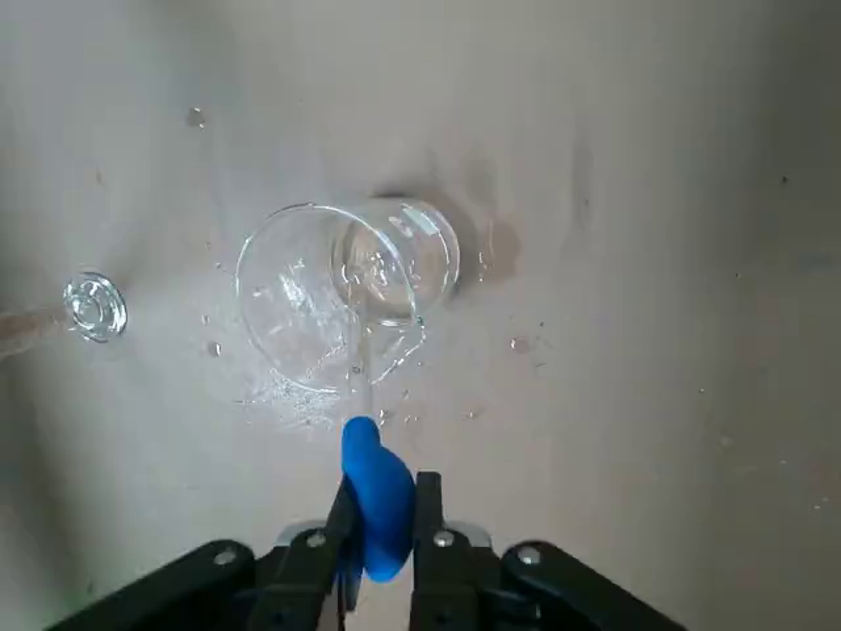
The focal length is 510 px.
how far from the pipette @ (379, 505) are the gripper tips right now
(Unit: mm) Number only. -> 26
